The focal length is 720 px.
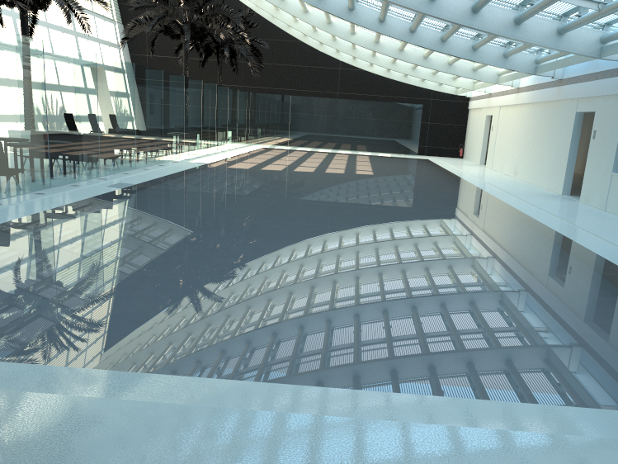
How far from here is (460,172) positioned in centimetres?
2867

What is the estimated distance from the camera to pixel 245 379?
474 cm

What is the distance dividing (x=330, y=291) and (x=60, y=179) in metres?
9.24

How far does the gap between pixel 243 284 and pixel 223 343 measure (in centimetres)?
206

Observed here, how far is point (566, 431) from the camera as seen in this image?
4118 mm

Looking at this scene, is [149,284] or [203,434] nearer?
[203,434]

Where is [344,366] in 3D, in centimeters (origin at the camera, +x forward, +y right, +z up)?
(513, 26, -96)

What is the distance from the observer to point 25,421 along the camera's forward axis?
12.4ft

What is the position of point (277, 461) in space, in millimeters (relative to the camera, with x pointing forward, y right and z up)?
(3481, -159, -1139)

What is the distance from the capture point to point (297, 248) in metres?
9.82

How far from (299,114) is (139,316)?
35104 millimetres

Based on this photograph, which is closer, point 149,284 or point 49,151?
point 149,284

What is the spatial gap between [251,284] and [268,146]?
33006 millimetres

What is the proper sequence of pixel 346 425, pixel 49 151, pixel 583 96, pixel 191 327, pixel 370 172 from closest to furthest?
pixel 346 425 → pixel 191 327 → pixel 49 151 → pixel 583 96 → pixel 370 172

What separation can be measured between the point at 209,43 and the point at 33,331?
34505 millimetres

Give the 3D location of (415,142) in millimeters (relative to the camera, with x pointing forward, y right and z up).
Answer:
(40285, 5766, 4728)

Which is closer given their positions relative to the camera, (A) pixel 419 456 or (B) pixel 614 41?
(A) pixel 419 456

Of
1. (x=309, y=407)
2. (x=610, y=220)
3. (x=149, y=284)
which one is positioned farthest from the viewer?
(x=610, y=220)

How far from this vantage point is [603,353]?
5834 mm

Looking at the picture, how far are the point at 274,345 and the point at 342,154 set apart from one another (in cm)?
3209

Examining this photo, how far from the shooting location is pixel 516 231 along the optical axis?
1300 cm

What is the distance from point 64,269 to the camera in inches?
303

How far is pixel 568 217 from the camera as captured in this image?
1538 centimetres
